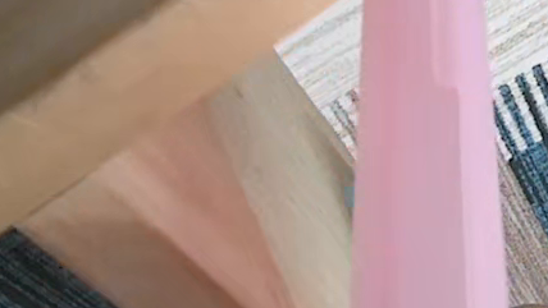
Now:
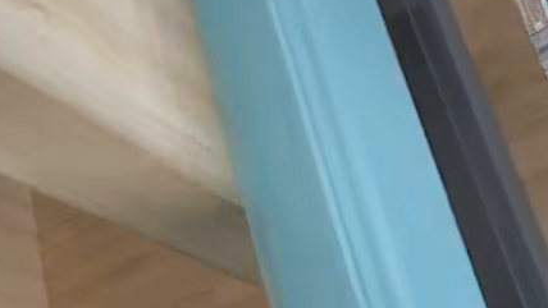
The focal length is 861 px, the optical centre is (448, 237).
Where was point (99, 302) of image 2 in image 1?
out of view
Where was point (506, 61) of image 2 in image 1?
out of view
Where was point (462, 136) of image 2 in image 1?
out of view
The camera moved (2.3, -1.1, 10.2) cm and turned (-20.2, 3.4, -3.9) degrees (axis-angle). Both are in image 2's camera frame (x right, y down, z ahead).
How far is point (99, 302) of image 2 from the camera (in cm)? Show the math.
In image 1: out of view, so can't triangulate
Depth ≈ 41.8 cm
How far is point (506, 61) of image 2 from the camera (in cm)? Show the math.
In image 1: out of view, so can't triangulate
Depth ≈ 38.1 cm
